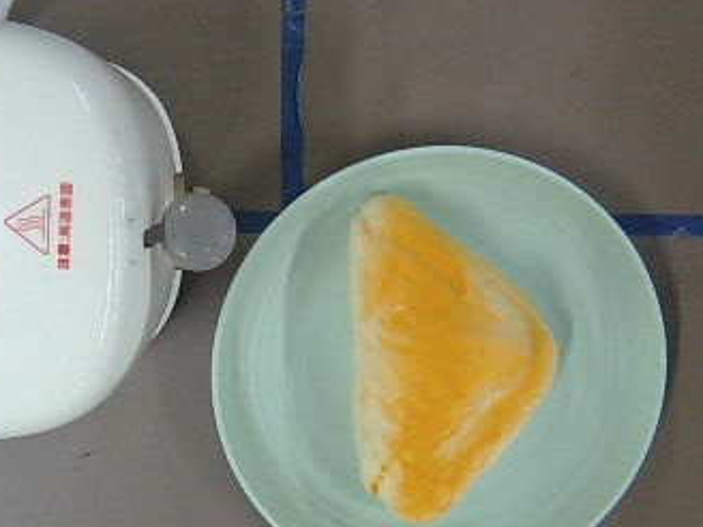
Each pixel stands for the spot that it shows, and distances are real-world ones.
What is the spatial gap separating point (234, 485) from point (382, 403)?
92mm

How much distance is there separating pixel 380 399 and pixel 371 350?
0.021m

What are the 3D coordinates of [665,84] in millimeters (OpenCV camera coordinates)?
(138, -79, 462)

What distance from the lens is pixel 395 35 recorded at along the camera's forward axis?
447mm

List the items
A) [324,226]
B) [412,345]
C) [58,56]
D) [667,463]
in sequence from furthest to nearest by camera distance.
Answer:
1. [667,463]
2. [324,226]
3. [412,345]
4. [58,56]

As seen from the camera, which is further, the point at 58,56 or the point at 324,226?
the point at 324,226

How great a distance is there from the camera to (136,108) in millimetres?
302

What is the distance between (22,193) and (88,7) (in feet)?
0.582

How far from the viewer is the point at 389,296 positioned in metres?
0.414

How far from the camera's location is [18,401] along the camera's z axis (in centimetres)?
28.9

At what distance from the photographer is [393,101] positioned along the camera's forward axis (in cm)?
45.0

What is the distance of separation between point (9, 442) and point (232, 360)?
11.4cm

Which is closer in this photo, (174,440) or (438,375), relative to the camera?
(438,375)

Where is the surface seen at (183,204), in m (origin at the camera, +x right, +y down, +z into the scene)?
(-0.053, -0.019, 0.309)

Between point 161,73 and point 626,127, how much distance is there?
0.209 metres

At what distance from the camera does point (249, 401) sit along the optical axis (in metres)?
0.445

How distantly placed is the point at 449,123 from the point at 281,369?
13.4cm

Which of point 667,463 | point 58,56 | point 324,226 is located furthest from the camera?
point 667,463

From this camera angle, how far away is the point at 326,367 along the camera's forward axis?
1.485 feet

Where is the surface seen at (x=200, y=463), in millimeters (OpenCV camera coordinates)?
(-71, 94, 457)

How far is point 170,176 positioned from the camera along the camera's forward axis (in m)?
0.334

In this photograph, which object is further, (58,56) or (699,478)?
(699,478)

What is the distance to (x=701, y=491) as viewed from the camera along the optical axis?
0.483 metres
